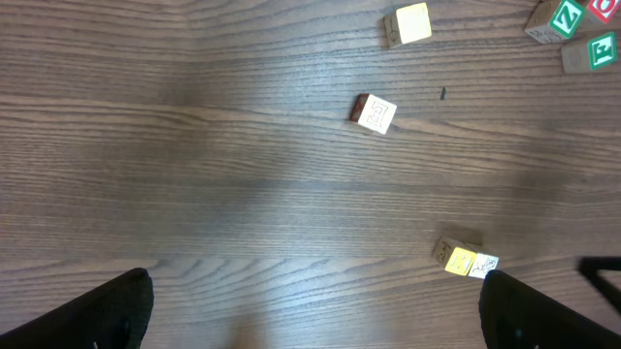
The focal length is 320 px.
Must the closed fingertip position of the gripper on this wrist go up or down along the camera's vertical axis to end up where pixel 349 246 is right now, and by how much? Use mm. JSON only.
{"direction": "down", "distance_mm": 49}

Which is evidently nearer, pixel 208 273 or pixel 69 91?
pixel 69 91

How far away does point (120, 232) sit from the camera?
0.323 m

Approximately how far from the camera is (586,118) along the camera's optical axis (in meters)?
0.368

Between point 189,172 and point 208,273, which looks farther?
point 208,273

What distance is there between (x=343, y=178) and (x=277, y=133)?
8.6 centimetres

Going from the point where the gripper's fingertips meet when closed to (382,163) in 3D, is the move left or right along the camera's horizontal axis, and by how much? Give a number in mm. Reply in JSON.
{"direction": "right", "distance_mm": 78}

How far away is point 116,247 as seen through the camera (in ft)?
1.068

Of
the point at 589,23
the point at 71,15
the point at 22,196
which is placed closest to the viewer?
the point at 71,15

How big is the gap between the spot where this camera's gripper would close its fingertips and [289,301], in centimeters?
30.0

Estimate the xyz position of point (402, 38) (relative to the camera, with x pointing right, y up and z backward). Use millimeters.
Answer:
(82, 125, -286)

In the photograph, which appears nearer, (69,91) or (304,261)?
(69,91)

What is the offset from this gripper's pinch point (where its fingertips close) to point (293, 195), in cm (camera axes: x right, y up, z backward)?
(-1.9, 1.2, -24.4)

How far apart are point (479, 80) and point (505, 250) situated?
21.6cm

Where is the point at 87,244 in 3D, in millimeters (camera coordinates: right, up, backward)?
(-230, -72, -321)

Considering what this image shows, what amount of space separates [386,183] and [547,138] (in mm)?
202

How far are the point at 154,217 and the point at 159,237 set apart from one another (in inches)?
0.91

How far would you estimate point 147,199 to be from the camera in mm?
318

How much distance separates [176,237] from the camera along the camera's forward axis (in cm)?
33.2

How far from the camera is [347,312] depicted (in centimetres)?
38.6

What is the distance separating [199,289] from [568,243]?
467mm

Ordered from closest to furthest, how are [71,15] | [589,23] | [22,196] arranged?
[71,15], [22,196], [589,23]

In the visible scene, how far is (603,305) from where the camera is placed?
443mm

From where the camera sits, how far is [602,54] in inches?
12.53

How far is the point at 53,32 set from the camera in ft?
0.895

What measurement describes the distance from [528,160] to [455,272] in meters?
0.160

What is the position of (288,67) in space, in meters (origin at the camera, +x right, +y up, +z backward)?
(-0.023, 0.105, -0.307)
